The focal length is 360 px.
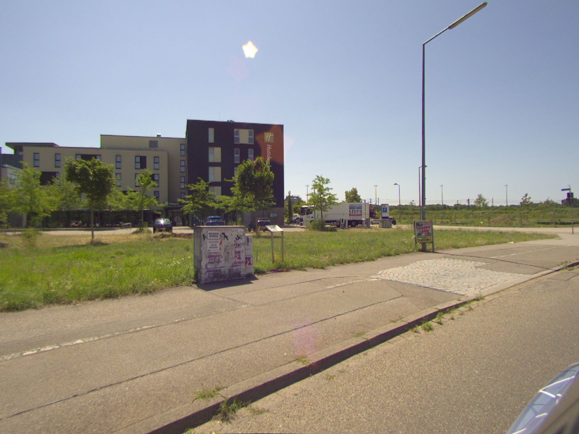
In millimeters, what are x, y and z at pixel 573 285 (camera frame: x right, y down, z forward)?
(6104, 1412, 8274)

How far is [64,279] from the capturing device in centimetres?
708

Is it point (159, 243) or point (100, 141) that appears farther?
point (100, 141)

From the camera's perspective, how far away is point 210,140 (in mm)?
55652

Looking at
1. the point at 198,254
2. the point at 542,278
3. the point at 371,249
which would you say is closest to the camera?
the point at 198,254

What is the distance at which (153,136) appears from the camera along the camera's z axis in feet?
213

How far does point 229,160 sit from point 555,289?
170 feet

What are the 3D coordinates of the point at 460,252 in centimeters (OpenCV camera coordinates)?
(629, 127, 1384)

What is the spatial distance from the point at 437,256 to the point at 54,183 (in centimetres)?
5510

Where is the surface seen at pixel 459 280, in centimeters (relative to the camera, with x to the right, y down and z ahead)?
(380, 136, 842)

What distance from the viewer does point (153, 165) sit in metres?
62.1

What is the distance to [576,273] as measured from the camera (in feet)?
32.0

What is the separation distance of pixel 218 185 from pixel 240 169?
2997 cm

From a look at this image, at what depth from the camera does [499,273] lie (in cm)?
942

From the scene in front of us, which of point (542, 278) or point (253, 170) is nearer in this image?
point (542, 278)

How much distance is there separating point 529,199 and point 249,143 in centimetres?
5709

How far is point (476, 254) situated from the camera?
1311cm

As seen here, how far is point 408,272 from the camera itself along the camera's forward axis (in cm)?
915

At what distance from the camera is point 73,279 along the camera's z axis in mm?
6832

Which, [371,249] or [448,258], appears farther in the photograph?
[371,249]

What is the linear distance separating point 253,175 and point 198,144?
31.2 meters

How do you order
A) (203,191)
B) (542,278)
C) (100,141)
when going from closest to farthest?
1. (542,278)
2. (203,191)
3. (100,141)

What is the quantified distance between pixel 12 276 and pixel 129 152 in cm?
5827
